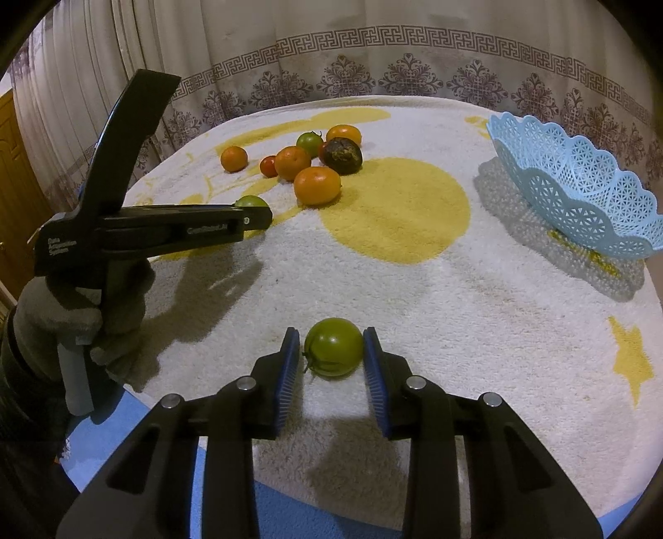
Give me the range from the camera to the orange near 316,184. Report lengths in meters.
Estimated at 0.21 meters.

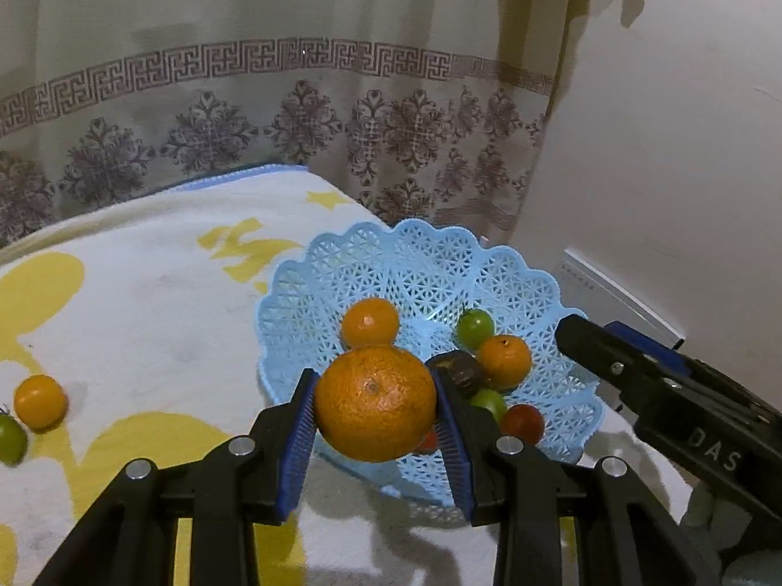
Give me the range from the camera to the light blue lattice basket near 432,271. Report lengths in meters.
Estimated at 0.29 meters.

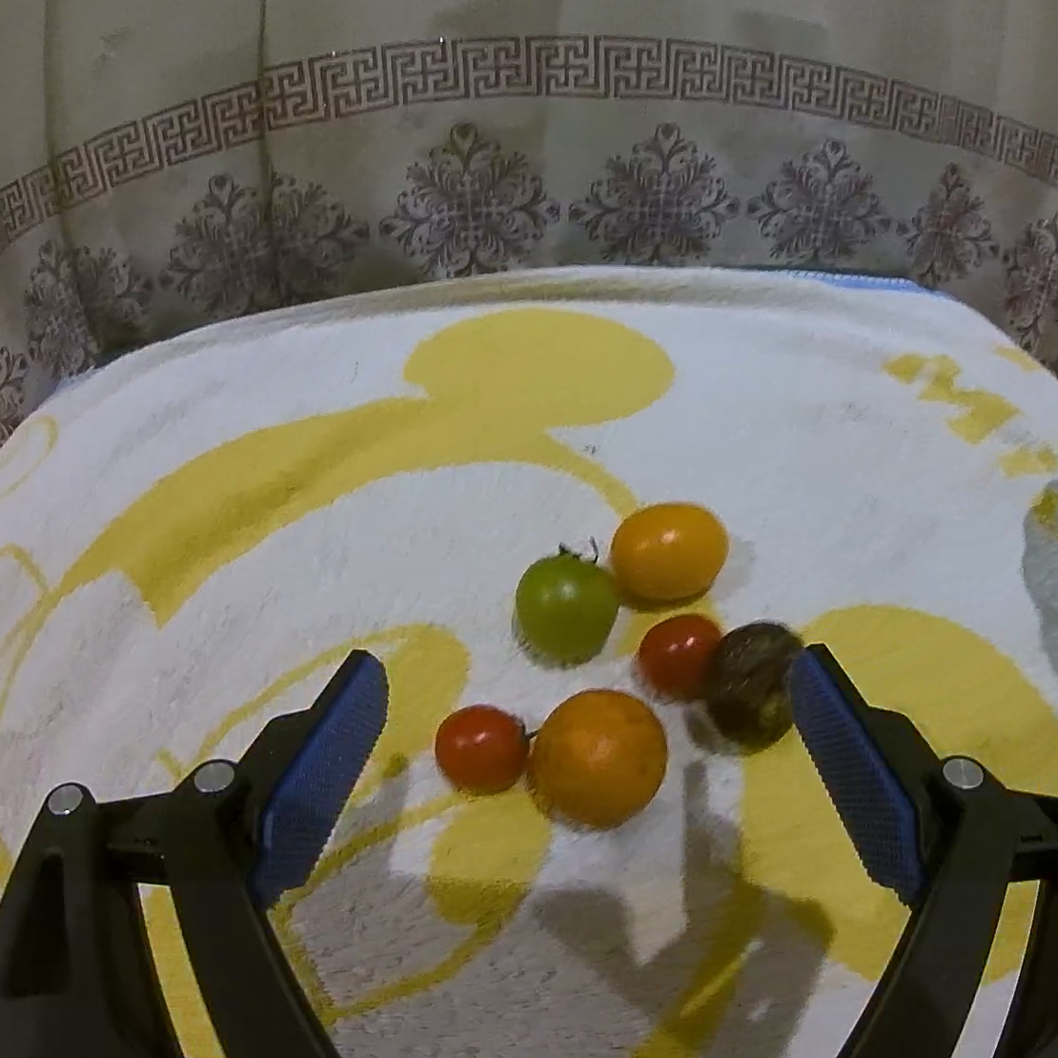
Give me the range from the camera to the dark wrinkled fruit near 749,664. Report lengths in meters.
Estimated at 0.16 meters.

